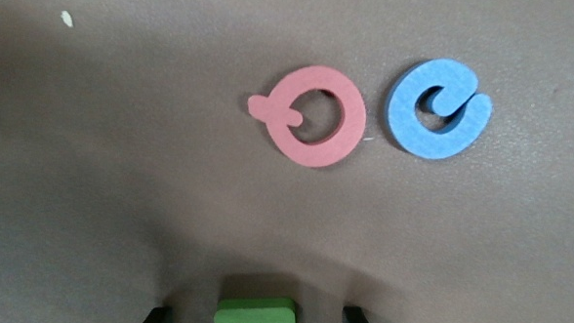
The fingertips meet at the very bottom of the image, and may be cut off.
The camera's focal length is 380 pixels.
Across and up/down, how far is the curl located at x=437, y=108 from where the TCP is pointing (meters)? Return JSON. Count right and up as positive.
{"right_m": 0.061, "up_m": 0.088}
